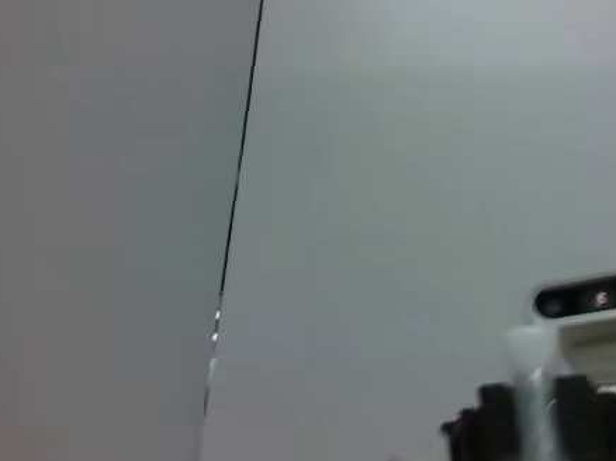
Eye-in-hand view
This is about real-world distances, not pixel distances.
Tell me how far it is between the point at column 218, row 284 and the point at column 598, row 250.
36.3 cm
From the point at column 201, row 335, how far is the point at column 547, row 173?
36.1 cm
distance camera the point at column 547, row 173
79.4 cm
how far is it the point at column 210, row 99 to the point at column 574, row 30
35.8 cm
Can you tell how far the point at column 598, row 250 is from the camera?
76.0 cm
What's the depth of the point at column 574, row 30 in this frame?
82.9 cm
